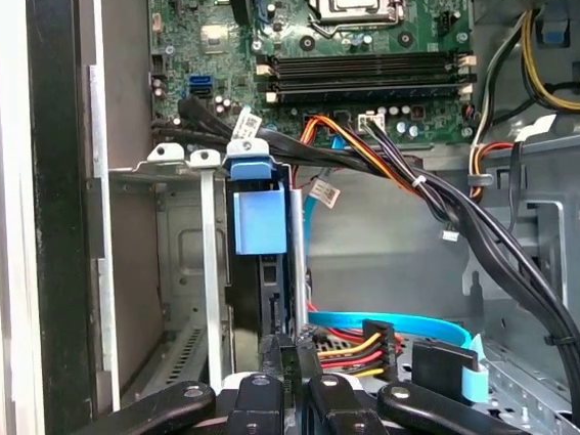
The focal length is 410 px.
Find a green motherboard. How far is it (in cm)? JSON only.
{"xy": [203, 41], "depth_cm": 31.0}
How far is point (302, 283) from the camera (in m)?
0.18
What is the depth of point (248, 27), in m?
0.31
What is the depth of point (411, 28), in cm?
30.9
